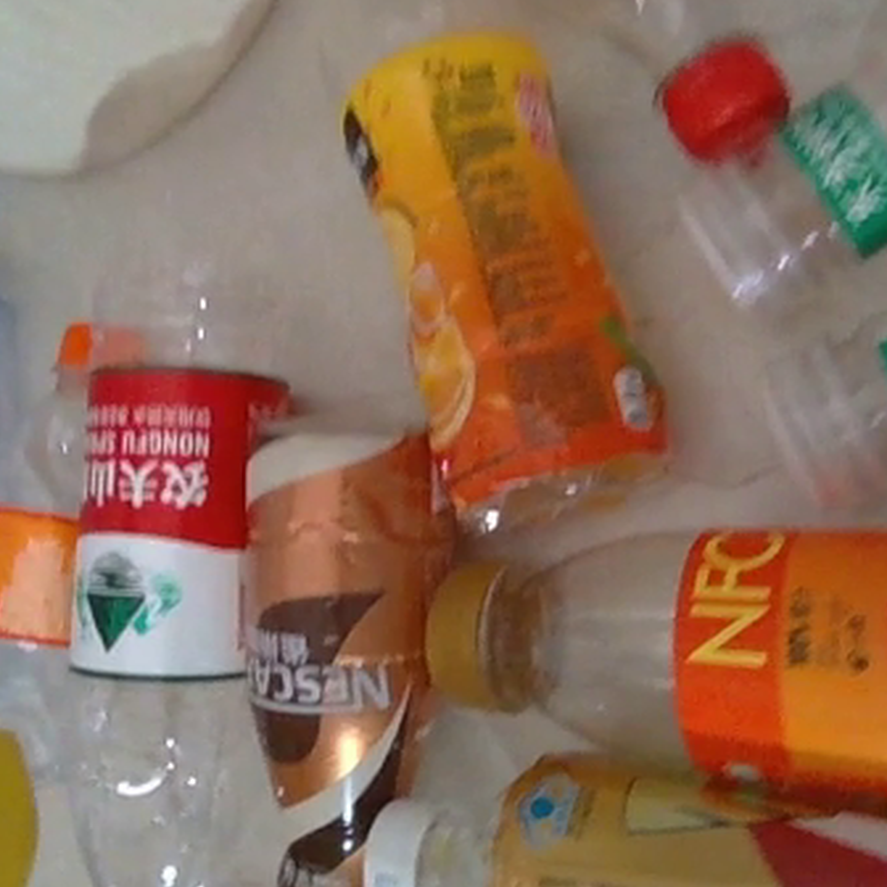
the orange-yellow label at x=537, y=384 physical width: 2 in
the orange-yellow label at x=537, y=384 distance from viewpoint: 10 in
